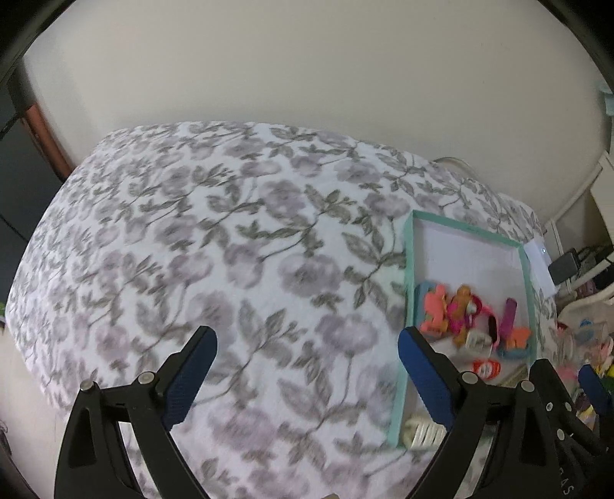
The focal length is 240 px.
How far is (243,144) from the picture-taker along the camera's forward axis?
39.4 cm

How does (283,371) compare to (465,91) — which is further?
(465,91)

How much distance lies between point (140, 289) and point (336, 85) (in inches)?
18.57

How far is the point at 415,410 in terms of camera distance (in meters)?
0.207

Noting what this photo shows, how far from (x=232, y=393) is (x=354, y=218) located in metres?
0.268

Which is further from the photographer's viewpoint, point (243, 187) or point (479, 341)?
point (243, 187)

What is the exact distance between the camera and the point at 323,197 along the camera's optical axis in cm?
33.4

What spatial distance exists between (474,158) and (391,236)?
0.305 m

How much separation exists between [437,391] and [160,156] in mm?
557

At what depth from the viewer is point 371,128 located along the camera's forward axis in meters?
0.403

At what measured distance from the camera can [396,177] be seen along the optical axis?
0.359 m

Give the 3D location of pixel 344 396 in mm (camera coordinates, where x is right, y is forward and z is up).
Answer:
(40, 221, -141)

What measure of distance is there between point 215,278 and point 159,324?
96 mm

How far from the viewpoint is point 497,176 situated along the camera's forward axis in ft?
1.213

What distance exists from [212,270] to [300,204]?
151 millimetres

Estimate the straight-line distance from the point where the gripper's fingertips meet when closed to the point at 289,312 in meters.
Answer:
0.134

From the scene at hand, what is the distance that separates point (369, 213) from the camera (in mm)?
322

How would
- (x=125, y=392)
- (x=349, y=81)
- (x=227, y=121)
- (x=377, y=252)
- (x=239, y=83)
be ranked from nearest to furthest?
(x=125, y=392) → (x=377, y=252) → (x=349, y=81) → (x=239, y=83) → (x=227, y=121)

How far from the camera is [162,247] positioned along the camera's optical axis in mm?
297

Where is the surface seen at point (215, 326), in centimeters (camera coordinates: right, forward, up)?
(-10.4, 25.2, -7.2)

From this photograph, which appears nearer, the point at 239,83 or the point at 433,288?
the point at 433,288

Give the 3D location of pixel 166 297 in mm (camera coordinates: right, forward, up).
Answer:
(-180, 265, -43)

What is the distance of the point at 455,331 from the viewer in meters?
0.208

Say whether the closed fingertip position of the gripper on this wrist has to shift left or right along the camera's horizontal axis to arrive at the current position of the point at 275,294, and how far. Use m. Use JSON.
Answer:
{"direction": "left", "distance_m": 0.035}

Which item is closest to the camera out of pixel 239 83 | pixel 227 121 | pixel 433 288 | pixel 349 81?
pixel 433 288

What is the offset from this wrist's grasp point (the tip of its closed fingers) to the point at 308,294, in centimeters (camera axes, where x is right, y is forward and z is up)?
(0.3, 14.1, -0.1)

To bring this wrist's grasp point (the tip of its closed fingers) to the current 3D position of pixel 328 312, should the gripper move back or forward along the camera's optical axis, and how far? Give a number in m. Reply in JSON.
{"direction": "forward", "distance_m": 0.132}
